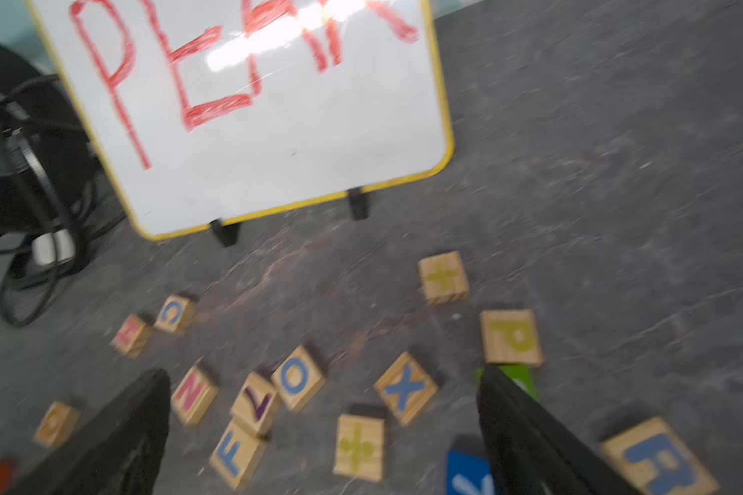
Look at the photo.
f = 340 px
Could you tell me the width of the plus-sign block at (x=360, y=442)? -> 0.030 m
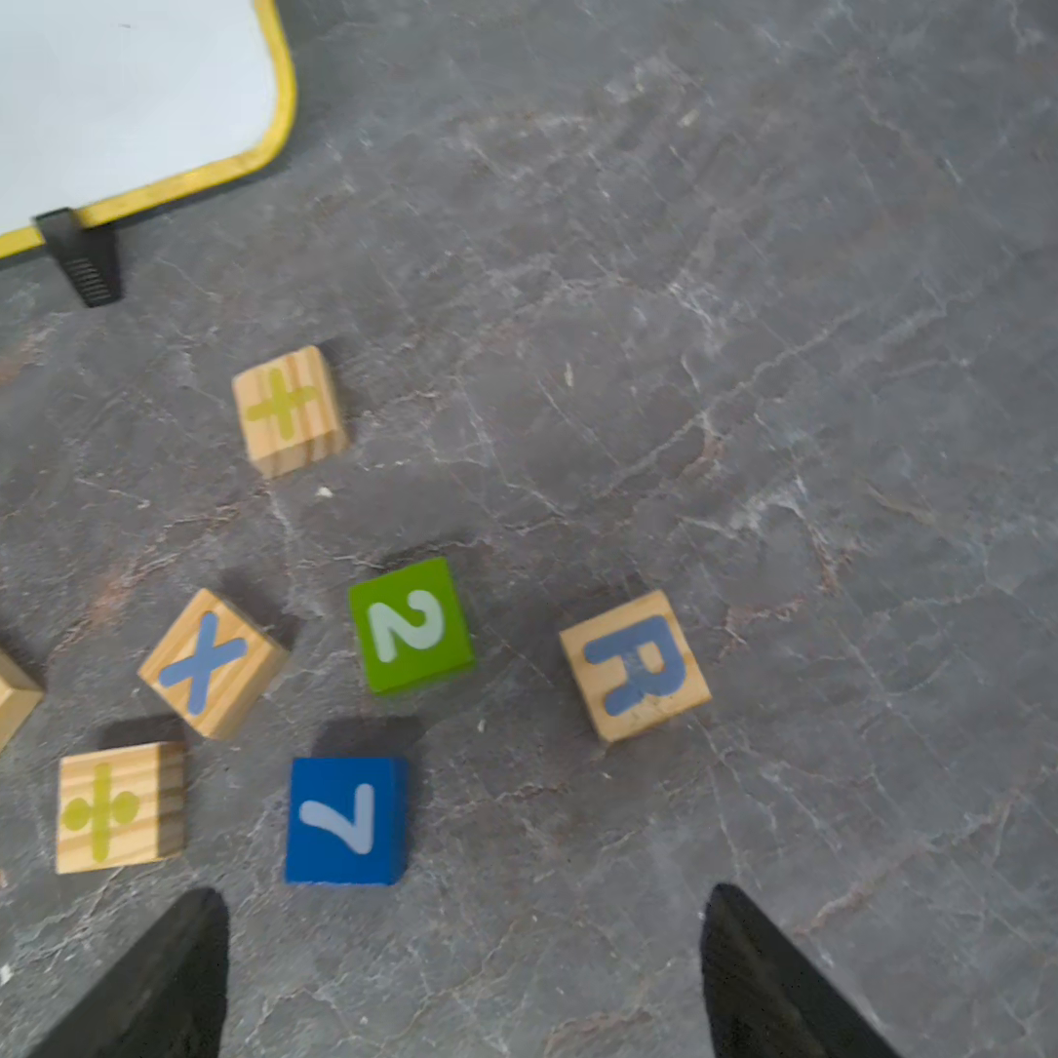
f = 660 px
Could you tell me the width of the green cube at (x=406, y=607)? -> 0.030 m
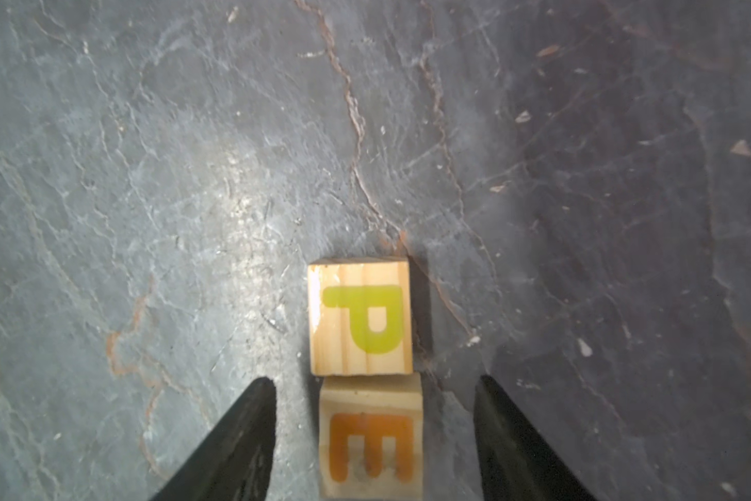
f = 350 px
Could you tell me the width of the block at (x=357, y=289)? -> 0.029 m
